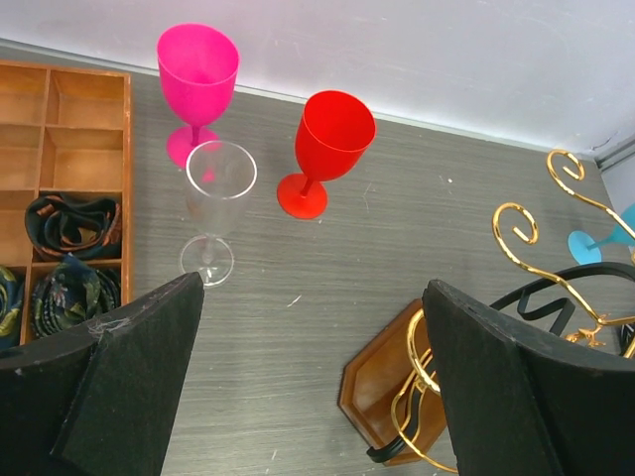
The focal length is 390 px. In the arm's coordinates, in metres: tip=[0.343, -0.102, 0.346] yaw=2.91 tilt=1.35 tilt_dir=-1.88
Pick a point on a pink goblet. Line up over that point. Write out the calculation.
Pink goblet: at (199, 59)
Going straight down, the gripper lands at: (224, 380)
Error right in the image: about -0.077 m
Error up in the image: about 0.330 m
Image right, in the arm's axes = (cos(yaw), sin(yaw)) = (cos(2.91), sin(2.91)) = (-0.973, 0.230)
Image up, in the arm's axes = (-sin(yaw), cos(yaw)) = (-0.230, -0.973)
Move = error right * image right + error up * image up = -0.077 * (-0.973, 0.230) + 0.330 * (-0.230, -0.973) = (-0.001, -0.339) m
Target = tip + move = (0.343, -0.102) + (-0.001, -0.339) = (0.342, -0.441) m
Distance to move = sqrt((-0.001)^2 + (-0.339)^2) = 0.339 m
Lined up before moving (within 0.02 m)? 0.339 >= 0.02, so no
